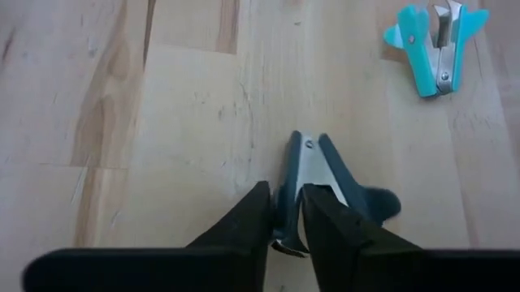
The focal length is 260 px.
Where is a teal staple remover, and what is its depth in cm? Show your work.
Position in the image: (435, 53)
Opposite edges: (390, 27), (462, 57)
Apparent size = sqrt((462 - 390)**2 + (57 - 27)**2) = 78 px
Real size ~ 4.4 cm
Depth = focal length * real size / apparent size = 260 * 4.4 / 78 = 14.7 cm
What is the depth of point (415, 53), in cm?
15.0
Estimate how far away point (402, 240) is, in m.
0.062
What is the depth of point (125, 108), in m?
0.120
